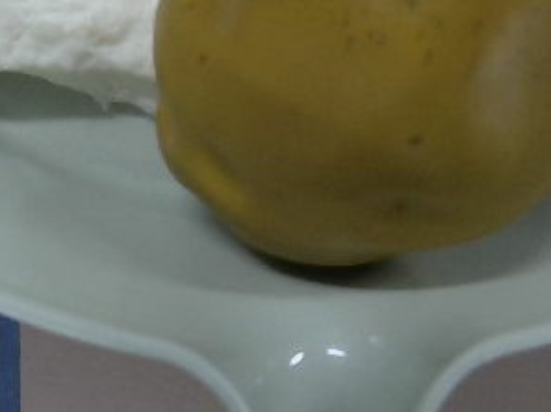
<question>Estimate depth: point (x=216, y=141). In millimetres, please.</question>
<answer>137</answer>
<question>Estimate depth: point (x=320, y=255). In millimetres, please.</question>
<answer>147</answer>
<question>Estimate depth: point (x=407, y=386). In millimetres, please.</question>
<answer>135</answer>
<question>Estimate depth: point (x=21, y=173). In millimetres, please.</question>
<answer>166</answer>
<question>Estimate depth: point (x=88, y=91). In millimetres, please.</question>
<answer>171</answer>
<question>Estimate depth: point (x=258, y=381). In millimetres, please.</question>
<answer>134</answer>
